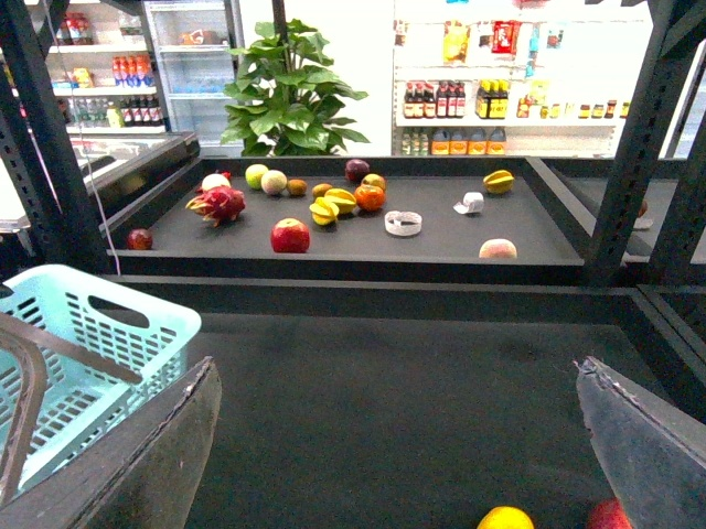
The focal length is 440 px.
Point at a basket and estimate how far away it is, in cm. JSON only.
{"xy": [55, 298], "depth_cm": 65.5}
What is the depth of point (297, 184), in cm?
135.8
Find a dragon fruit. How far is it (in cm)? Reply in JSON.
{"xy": [218, 204], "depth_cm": 115.8}
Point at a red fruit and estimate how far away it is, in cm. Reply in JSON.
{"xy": [138, 237], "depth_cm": 103.7}
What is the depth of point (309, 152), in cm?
212.8
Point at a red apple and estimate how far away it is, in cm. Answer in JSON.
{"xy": [290, 237], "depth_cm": 101.8}
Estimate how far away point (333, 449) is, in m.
0.60
